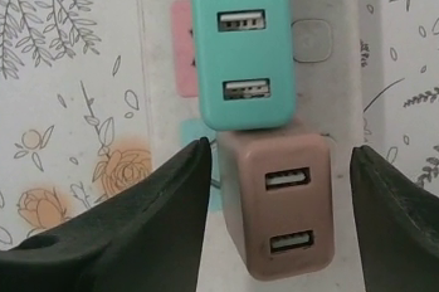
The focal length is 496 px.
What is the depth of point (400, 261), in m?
0.084
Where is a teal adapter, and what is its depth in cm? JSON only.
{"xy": [243, 55], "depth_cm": 12.8}
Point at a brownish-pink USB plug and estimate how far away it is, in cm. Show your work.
Position in the image: (280, 225)
Edges: (275, 132), (281, 277)
Apparent span = sqrt((281 - 275)**2 + (277 - 132)**2) = 145 px
Physical span ~ 3.9 cm
Distance = focal length * physical span / apparent span = 496 * 3.9 / 145 = 13.3 cm
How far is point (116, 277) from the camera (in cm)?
6.8
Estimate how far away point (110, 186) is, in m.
0.206
